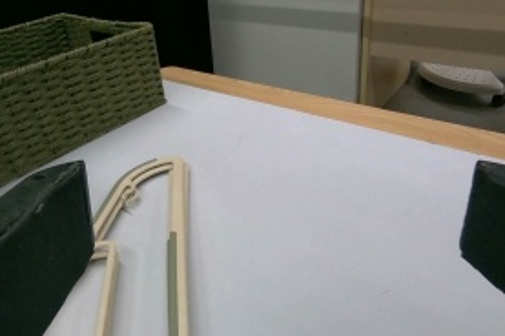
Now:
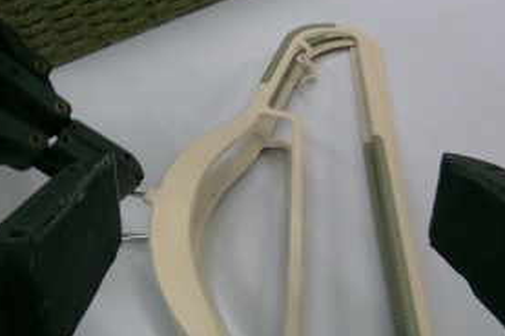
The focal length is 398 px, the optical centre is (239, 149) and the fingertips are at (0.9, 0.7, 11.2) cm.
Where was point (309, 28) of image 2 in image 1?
[135, 168]
